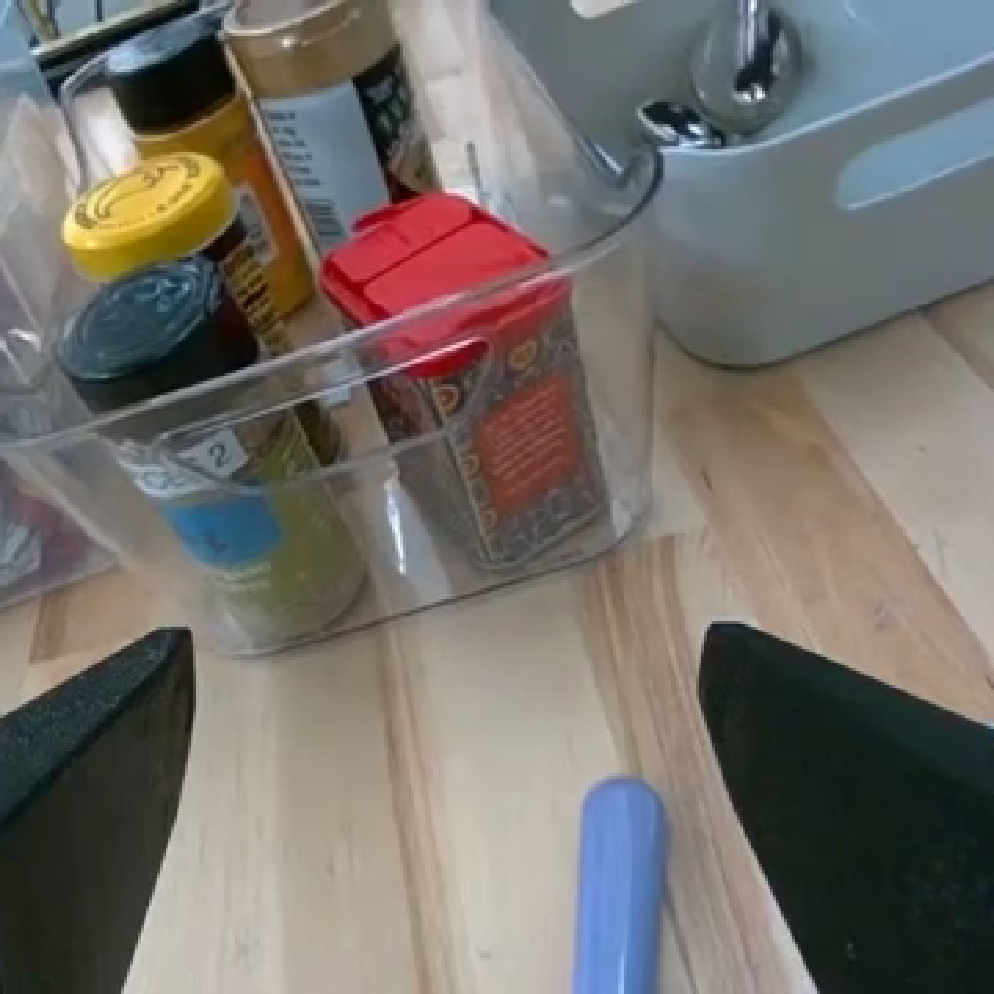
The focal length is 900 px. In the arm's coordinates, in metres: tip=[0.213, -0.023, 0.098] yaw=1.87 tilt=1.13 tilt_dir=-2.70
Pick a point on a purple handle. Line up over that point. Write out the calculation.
Purple handle: at (622, 884)
Spot straight below the gripper: (574, 942)
Offset right in the picture ≈ 0.012 m
Offset up in the picture ≈ 0.009 m
Picture right, in the arm's axes = (cos(yaw), sin(yaw)) = (cos(1.87), sin(1.87)) = (-0.295, 0.956)
Picture up, in the arm's axes = (-sin(yaw), cos(yaw)) = (-0.956, -0.295)
Move = offset right × picture right + offset up × picture up = 0.012 × (-0.295, 0.956) + 0.009 × (-0.956, -0.295) = (-0.012, 0.009) m
Goal = tip + move = (0.213, -0.023) + (-0.012, 0.009) = (0.201, -0.014) m
Distance to move = √((-0.012)² + 0.009²) = 0.015 m
Already lined up (within 0.02 m)? 0.015 < 0.02, so yes
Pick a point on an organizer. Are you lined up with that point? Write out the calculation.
Organizer: at (398, 520)
Spot straight below the gripper: (574, 942)
Offset right in the picture ≈ -0.026 m
Offset up in the picture ≈ 0.099 m
Picture right, in the arm's axes = (cos(yaw), sin(yaw)) = (cos(1.87), sin(1.87)) = (-0.295, 0.956)
Picture up, in the arm's axes = (-sin(yaw), cos(yaw)) = (-0.956, -0.295)
Move = offset right × picture right + offset up × picture up = -0.026 × (-0.295, 0.956) + 0.099 × (-0.956, -0.295) = (-0.087, -0.054) m
Goal = tip + move = (0.213, -0.023) + (-0.087, -0.054) = (0.126, -0.077) m
Distance to move = √((-0.087)² + (-0.054)²) = 0.102 m
Lined up (within 0.02 m)? 0.102 ≥ 0.02, so no
